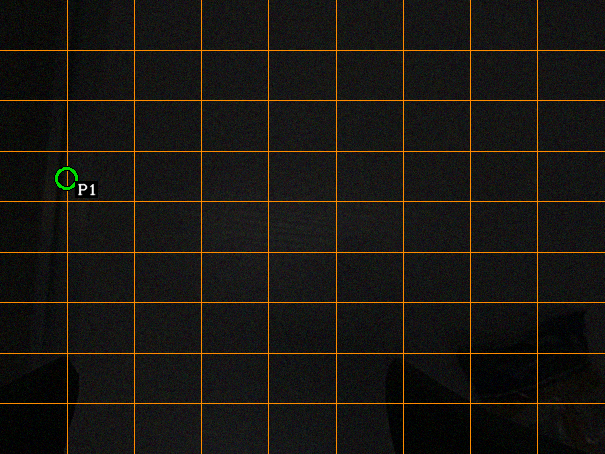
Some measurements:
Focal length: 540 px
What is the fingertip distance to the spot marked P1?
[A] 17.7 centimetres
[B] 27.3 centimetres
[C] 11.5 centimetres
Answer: B
